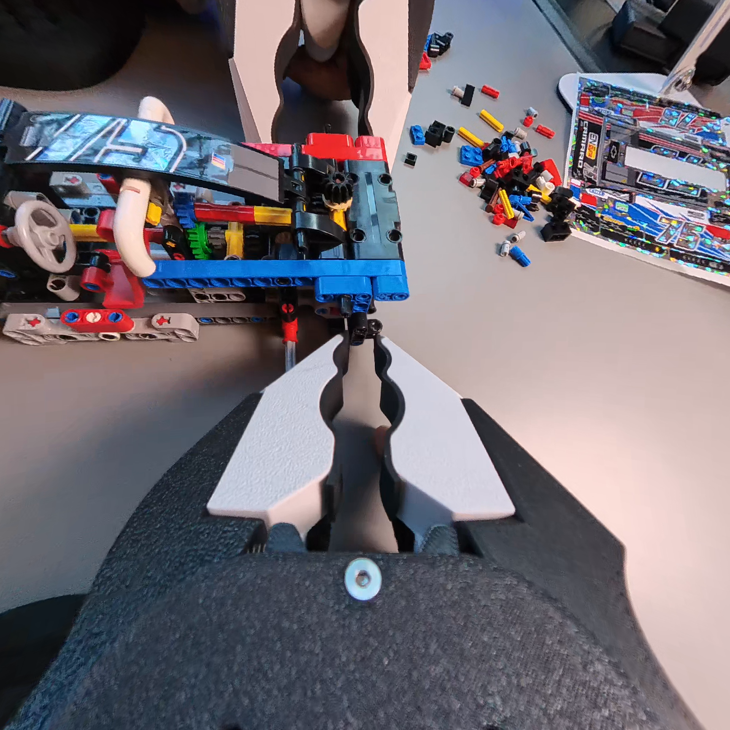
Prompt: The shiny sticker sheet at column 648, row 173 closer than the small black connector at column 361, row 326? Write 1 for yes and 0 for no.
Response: 0

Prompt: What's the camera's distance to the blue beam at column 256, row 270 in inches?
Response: Depth: 4.7 inches.

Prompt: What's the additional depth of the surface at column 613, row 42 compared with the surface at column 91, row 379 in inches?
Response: The surface at column 613, row 42 sits 7.7 inches further back.

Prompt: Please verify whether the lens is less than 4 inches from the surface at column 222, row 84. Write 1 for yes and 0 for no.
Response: 0

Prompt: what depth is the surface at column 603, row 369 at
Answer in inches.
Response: Somewhere near 7.4 inches.

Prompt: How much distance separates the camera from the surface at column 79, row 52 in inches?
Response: I'd say 7.4 inches.

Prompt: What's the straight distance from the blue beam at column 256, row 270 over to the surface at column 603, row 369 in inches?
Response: Around 8.0 inches, point to point.

